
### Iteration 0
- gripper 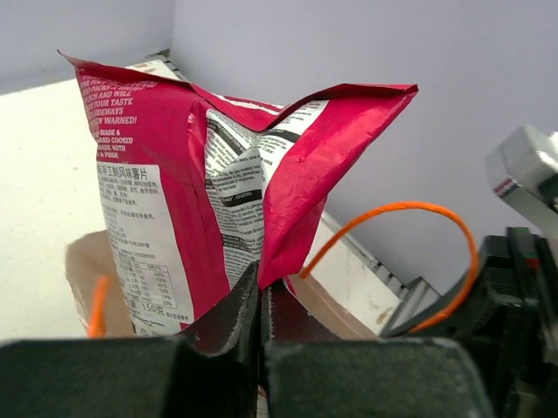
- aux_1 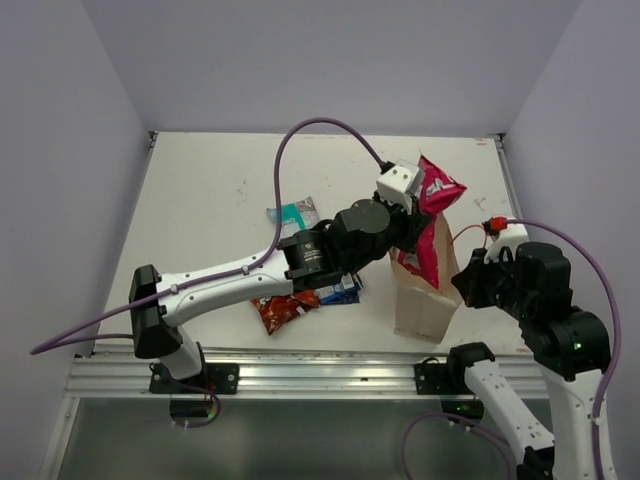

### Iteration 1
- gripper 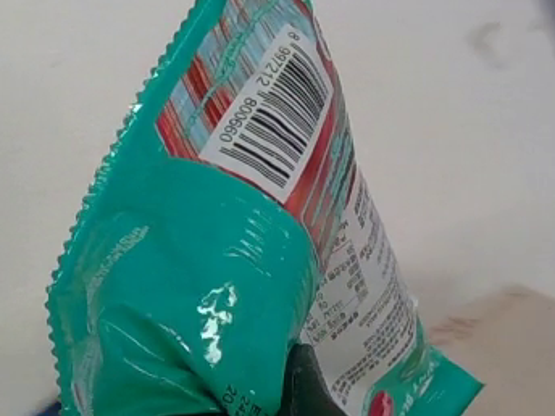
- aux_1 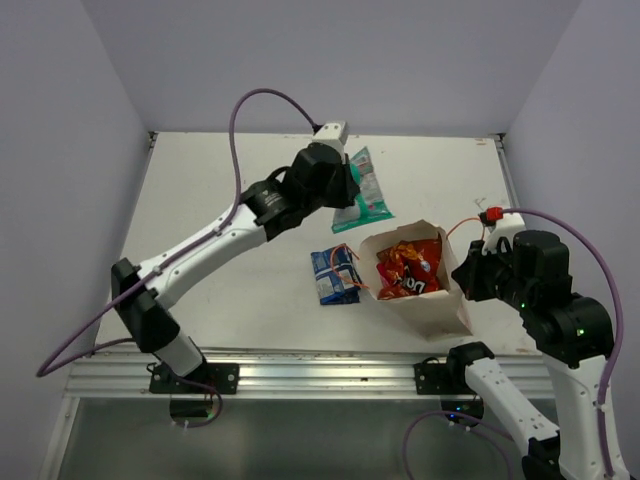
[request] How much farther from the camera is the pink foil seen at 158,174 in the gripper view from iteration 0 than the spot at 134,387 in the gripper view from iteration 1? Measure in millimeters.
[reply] 48 mm
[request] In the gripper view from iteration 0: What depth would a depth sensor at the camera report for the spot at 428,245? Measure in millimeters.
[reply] about 604 mm
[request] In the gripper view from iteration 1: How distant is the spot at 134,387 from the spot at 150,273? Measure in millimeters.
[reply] about 19 mm
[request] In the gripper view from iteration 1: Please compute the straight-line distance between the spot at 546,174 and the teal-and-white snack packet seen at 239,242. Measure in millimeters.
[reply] about 564 mm
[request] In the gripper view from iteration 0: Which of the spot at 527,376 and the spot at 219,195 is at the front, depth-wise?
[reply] the spot at 219,195
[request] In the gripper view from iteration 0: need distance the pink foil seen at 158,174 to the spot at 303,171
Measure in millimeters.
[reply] about 71 mm
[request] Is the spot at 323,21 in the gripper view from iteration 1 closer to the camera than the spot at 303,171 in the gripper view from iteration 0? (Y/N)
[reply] N
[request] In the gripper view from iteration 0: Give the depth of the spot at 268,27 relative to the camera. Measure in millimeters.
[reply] about 601 mm
